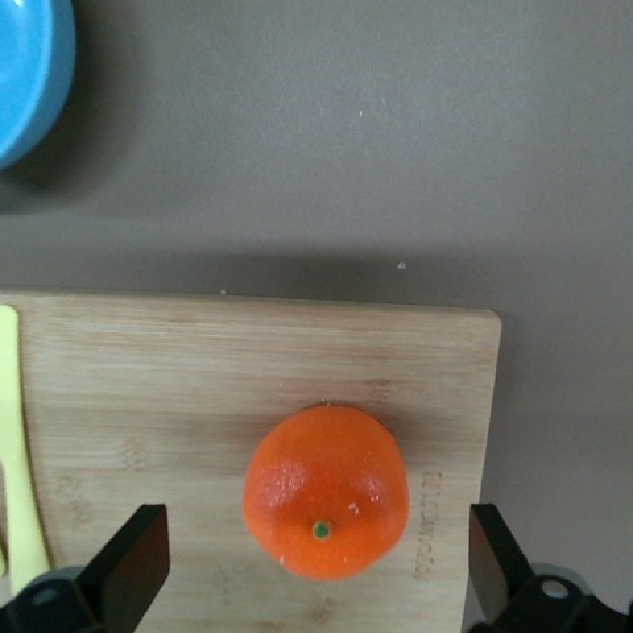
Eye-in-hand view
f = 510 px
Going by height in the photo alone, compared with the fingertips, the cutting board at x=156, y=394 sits higher.
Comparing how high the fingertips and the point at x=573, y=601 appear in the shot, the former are higher.
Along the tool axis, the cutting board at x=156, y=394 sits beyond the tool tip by 8.8 centimeters.
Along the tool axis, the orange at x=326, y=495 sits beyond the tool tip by 4.0 centimeters.
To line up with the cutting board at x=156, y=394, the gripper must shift left.
